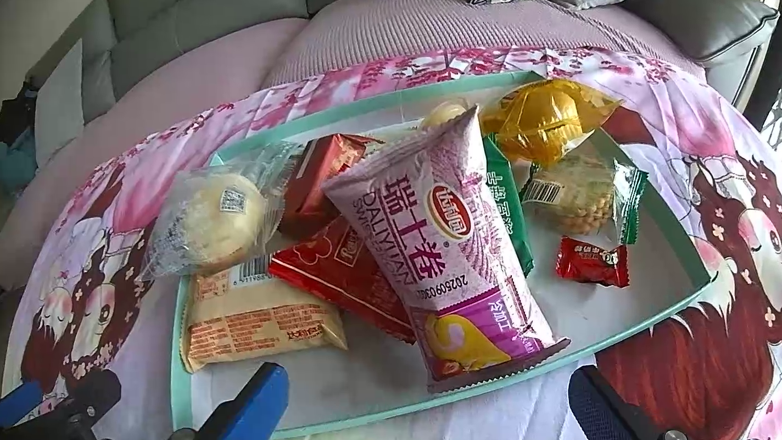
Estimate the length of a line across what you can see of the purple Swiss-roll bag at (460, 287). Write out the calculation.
True size ≈ 9.6 cm
Edges: (396, 141), (500, 376)
Apparent size = √((500 − 396)² + (376 − 141)²) = 257 px
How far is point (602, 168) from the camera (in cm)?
17.3
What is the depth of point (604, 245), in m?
0.180
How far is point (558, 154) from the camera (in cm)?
17.3
